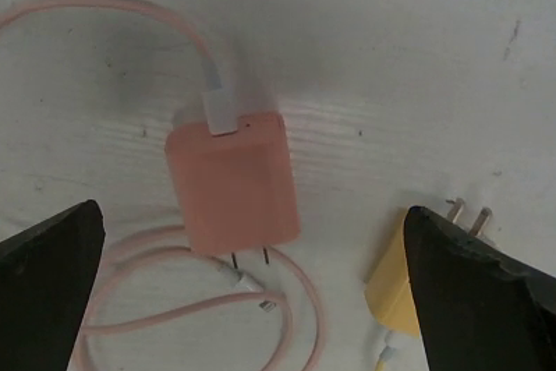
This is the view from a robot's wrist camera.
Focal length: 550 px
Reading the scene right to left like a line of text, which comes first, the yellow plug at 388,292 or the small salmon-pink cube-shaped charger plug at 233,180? the yellow plug
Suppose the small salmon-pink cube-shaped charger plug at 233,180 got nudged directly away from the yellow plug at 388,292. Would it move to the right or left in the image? left
